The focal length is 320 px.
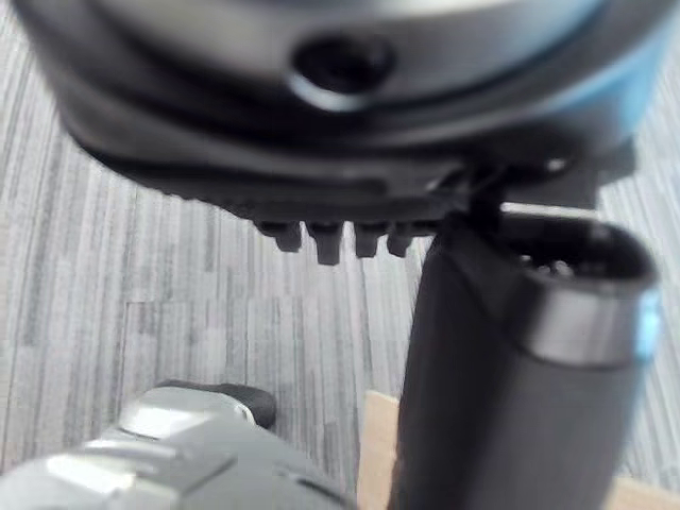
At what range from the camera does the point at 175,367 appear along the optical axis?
0.546 meters

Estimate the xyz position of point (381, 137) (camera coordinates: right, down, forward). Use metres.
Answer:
(0.004, -0.020, 0.045)

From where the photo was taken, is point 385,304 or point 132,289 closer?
point 132,289

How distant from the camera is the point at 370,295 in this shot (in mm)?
678

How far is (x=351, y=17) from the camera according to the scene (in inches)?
1.50

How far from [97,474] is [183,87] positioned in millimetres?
176

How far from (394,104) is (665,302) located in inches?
52.64

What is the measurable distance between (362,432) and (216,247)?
434 mm

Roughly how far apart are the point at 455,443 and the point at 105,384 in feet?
2.096

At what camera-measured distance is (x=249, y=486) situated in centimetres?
16.8

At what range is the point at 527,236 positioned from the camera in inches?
2.02

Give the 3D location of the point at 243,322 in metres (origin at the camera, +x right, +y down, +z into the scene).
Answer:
(-0.207, 0.088, 0.591)

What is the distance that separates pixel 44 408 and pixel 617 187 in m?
1.502

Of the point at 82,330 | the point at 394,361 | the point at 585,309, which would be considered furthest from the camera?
the point at 394,361

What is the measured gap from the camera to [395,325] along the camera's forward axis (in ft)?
2.245

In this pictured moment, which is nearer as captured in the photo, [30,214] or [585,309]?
[585,309]

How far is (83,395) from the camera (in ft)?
1.643

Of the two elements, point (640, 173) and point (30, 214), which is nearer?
point (30, 214)

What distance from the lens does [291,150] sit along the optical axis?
46mm

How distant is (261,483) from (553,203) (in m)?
0.195

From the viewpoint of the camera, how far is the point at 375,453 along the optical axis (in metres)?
0.502

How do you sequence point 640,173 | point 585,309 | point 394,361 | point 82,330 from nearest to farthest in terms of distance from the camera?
point 585,309 < point 82,330 < point 394,361 < point 640,173

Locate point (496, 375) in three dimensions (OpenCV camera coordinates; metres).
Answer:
(0.020, 0.014, 0.046)
